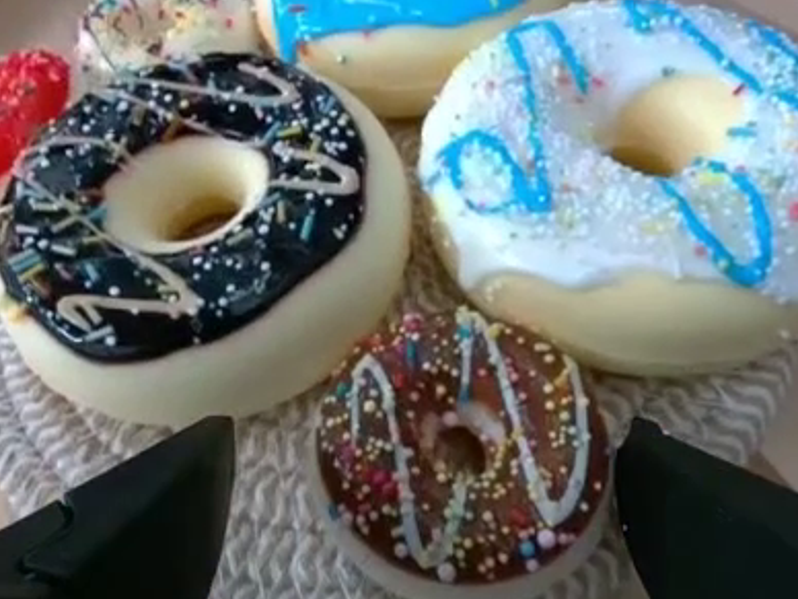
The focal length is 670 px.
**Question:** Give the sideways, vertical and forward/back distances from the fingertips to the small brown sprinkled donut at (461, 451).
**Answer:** right: 0.1 in, up: 0.2 in, back: 0.3 in

